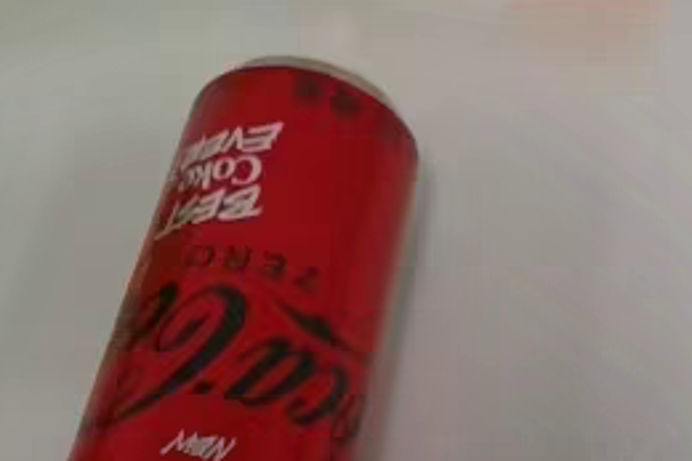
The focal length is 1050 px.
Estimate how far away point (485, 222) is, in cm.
25.5
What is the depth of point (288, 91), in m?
0.212
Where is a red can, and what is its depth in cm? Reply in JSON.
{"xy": [224, 417], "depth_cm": 17.9}
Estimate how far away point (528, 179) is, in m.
0.261
